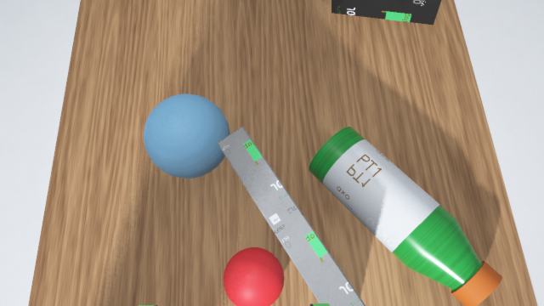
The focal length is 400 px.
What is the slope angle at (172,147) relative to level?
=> 37 degrees
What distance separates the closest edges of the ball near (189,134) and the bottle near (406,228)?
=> 0.066 meters
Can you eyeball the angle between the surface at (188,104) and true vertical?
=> 61 degrees
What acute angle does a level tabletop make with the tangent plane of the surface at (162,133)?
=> 23 degrees
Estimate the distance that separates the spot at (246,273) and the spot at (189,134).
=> 0.103 meters
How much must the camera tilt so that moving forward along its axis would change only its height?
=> 23 degrees
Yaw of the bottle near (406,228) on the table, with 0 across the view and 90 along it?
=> 49 degrees
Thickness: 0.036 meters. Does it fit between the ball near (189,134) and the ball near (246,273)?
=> Yes
